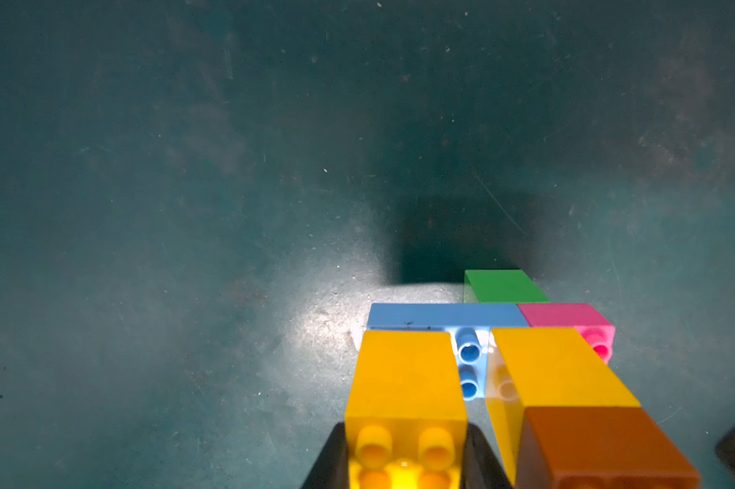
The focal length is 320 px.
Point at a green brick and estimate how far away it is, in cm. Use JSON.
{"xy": [494, 287], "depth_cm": 15.0}
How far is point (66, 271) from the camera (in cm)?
17.1
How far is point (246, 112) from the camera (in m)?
0.148
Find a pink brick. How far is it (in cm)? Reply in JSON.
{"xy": [554, 315], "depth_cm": 12.5}
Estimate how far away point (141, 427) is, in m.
0.202
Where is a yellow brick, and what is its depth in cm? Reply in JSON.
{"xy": [406, 415], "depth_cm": 8.1}
